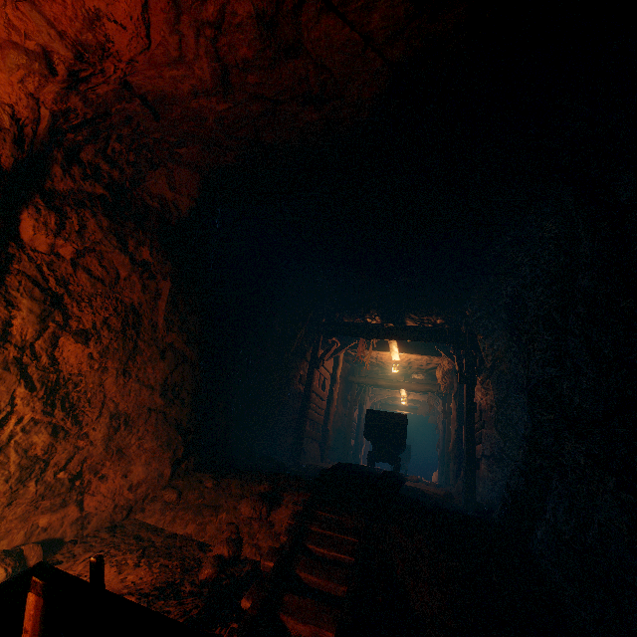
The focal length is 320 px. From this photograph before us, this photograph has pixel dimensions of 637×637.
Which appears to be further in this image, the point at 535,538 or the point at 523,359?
the point at 523,359

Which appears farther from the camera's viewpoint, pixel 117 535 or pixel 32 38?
pixel 117 535

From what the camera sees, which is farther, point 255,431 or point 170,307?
point 255,431

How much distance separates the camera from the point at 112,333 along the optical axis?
3.79 meters

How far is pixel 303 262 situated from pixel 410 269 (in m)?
2.46

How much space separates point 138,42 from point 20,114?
1.04 m

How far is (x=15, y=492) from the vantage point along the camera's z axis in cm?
313

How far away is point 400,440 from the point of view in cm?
783

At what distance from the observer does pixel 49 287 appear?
10.4 feet

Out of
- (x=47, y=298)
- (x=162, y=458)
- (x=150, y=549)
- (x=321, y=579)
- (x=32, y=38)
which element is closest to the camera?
(x=32, y=38)

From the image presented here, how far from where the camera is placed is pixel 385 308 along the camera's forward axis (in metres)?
9.01

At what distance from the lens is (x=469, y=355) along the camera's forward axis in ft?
26.6

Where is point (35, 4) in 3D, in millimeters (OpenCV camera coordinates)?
(-1703, -1889, 1916)

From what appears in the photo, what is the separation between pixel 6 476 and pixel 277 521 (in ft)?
8.90

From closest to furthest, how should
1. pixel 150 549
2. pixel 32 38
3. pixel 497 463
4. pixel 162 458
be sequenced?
pixel 32 38
pixel 150 549
pixel 162 458
pixel 497 463

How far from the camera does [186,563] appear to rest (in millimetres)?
3254

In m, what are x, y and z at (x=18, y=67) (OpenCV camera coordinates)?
(-2.00, -1.68, 2.13)

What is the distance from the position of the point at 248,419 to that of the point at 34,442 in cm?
480

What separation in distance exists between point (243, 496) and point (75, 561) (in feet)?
5.56

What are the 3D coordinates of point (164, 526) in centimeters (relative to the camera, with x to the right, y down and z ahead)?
(-182, 246, 377)

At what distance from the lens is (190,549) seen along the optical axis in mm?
3438

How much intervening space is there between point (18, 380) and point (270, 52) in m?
3.69

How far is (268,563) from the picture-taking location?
122 inches
